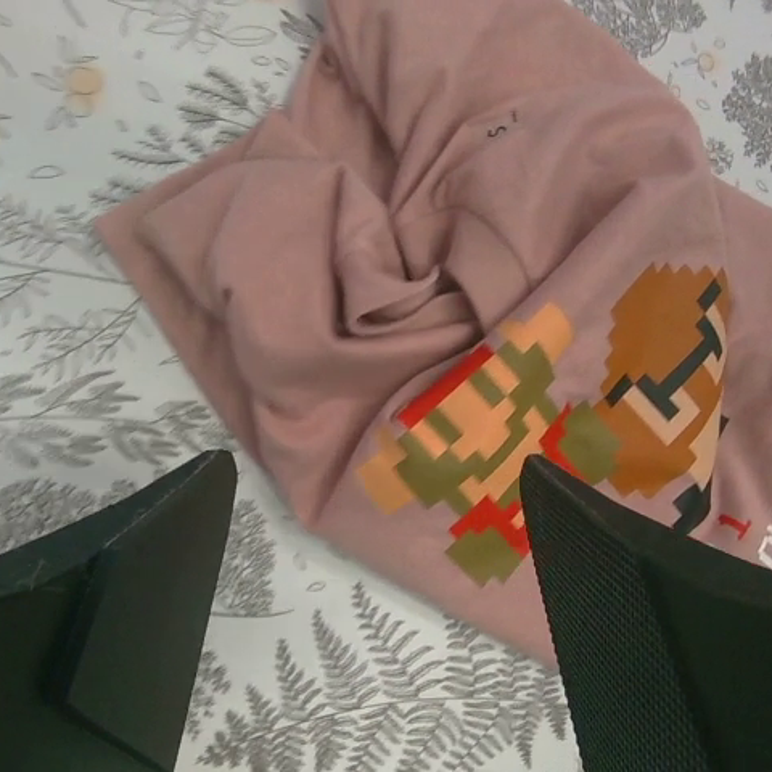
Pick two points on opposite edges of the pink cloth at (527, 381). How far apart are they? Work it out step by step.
Actual span ~ 20.4 cm
Endpoints: (357, 557), (721, 183)
Span in the image = sqrt((721 - 357)**2 + (557 - 183)**2) = 522 px
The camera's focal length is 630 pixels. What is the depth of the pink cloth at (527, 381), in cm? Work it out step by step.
Distance = focal length * actual span / span in the image = 630 * 20.4 / 522 = 24.6 cm
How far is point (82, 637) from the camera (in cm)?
7.7
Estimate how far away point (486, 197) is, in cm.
23.6
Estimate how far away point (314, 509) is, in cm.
24.0
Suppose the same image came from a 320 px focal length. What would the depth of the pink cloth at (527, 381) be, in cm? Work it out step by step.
Distance = focal length * actual span / span in the image = 320 * 20.4 / 522 = 12.5 cm
